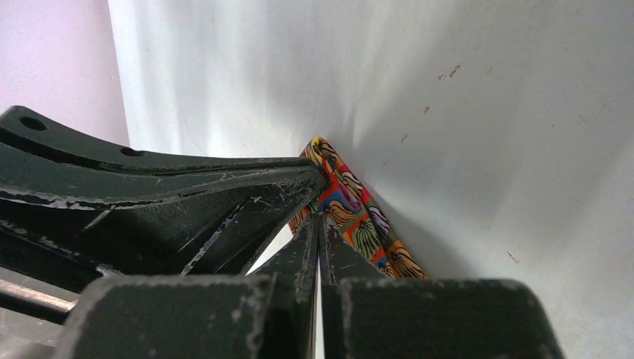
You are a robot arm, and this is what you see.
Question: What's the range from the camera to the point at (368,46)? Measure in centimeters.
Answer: 12.9

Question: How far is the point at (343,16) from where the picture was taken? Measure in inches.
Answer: 5.3

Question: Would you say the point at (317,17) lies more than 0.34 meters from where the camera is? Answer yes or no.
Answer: No

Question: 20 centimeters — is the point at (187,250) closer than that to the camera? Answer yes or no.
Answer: Yes

